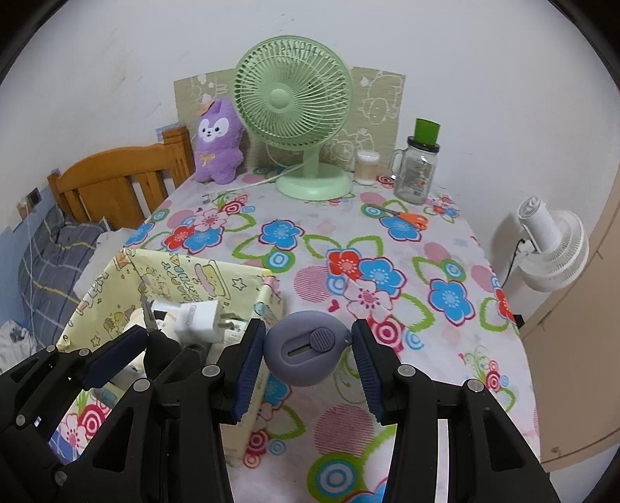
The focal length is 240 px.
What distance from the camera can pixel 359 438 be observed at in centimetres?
18.0

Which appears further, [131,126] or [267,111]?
[131,126]

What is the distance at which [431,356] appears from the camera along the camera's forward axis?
0.239 m

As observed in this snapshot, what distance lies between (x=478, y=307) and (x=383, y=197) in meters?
0.307

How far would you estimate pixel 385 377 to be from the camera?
0.073m

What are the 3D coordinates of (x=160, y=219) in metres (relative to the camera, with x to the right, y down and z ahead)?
(-0.314, -0.097, 0.431)

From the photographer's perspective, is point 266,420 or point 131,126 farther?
point 131,126

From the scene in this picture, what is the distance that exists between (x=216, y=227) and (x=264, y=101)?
0.236 m

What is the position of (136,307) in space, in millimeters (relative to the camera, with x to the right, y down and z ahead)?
(-218, 54, 243)

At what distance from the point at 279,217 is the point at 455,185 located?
516 mm

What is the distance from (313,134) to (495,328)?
0.417 metres

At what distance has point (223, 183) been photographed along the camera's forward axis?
1.752 ft

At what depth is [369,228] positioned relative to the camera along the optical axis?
0.411 meters

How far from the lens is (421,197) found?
0.462m

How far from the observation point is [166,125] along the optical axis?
0.524 m

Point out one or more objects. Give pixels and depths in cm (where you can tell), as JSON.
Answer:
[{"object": "table", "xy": [445, 271], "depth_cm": 33.8}, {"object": "beige patterned board", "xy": [383, 101], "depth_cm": 45.0}, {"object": "white fan", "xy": [554, 247]}]

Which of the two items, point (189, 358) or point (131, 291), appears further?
point (131, 291)

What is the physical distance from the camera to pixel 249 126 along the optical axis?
381 mm
